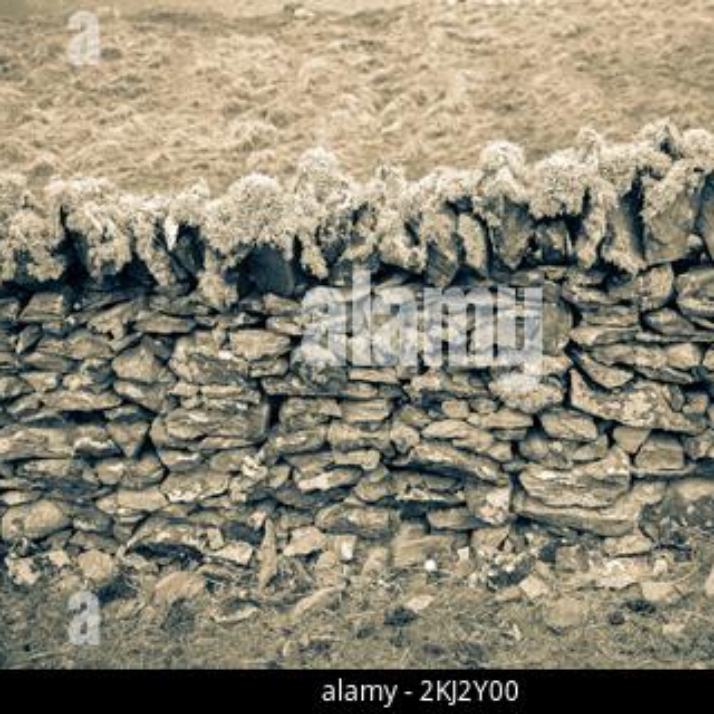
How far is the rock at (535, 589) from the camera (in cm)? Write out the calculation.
Endpoints: (518, 587), (549, 587)
Physical size ≈ 26.8 cm
Size in the image = 549 - 518 = 31 px
Focal length ≈ 690 px
Depth = focal length * physical size / size in the image = 690 * 26.8 / 31 = 596.5 cm
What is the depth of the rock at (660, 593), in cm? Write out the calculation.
Endpoints: (640, 593), (679, 593)
Physical size ≈ 32.5 cm
Size in the image = 679 - 640 = 39 px
Depth = focal length * physical size / size in the image = 690 * 32.5 / 39 = 575.0 cm
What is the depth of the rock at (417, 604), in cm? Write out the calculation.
Endpoints: (407, 612), (428, 594)
Physical size ≈ 23.8 cm
Size in the image = sqrt((428 - 407)^2 + (612 - 594)^2) = 28 px
Depth = focal length * physical size / size in the image = 690 * 23.8 / 28 = 586.5 cm
